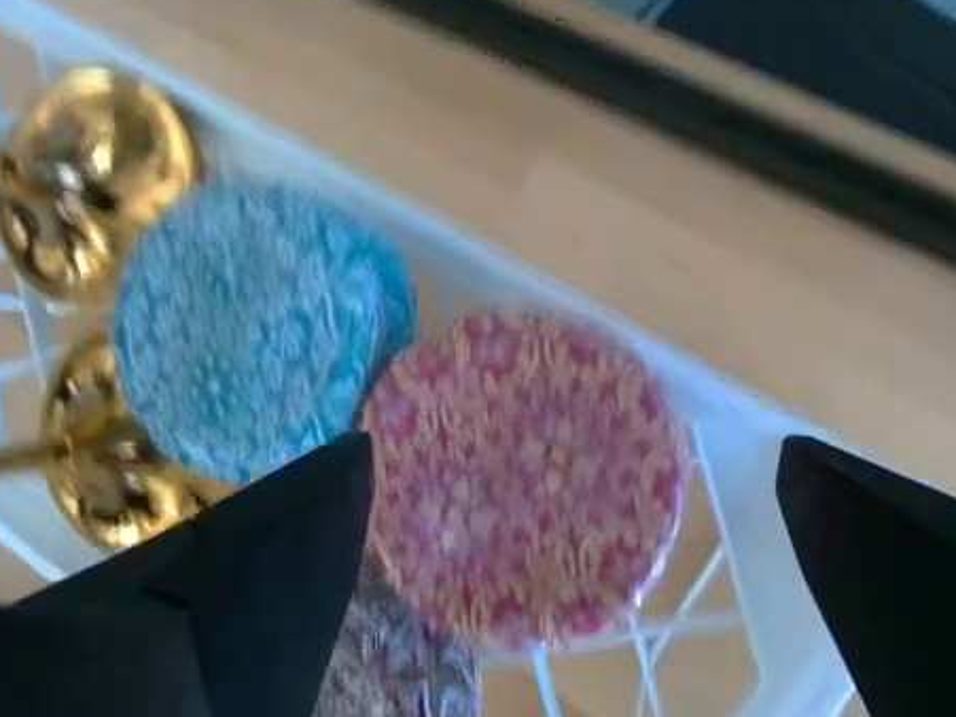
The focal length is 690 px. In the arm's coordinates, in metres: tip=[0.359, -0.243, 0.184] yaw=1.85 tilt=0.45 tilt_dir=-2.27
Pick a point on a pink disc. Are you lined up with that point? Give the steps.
Pink disc: pixel (526, 476)
Going straight down, the gripper lands at: (596, 458)
Error right in the picture: about -0.013 m
Error up in the picture: about -0.004 m
Picture right, in the arm's axes = (cos(yaw), sin(yaw)) = (cos(1.85), sin(1.85)) = (-0.276, 0.961)
Picture up, in the arm's axes = (-sin(yaw), cos(yaw)) = (-0.961, -0.276)
Move = error right * picture right + error up * picture up = -0.013 * (-0.276, 0.961) + (-0.004) * (-0.961, -0.276) = (0.007, -0.011) m
Goal = tip + move = (0.359, -0.243) + (0.007, -0.011) = (0.366, -0.254) m
Length of the move = sqrt(0.007^2 + (-0.011)^2) = 0.013 m
Lined up (within 0.02 m)? 0.013 < 0.02, so yes
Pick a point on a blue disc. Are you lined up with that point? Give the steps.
Blue disc: pixel (259, 336)
Going straight down, the gripper lands at: (596, 458)
Error right in the picture: about -0.066 m
Error up in the picture: about 0.022 m
Picture right, in the arm's axes = (cos(yaw), sin(yaw)) = (cos(1.85), sin(1.85)) = (-0.276, 0.961)
Picture up, in the arm's axes = (-sin(yaw), cos(yaw)) = (-0.961, -0.276)
Move = error right * picture right + error up * picture up = -0.066 * (-0.276, 0.961) + 0.022 * (-0.961, -0.276) = (-0.003, -0.069) m
Goal = tip + move = (0.359, -0.243) + (-0.003, -0.069) = (0.356, -0.312) m
Length of the move = sqrt((-0.003)^2 + (-0.069)^2) = 0.069 m
Lined up (within 0.02 m)? 0.069 >= 0.02, so no
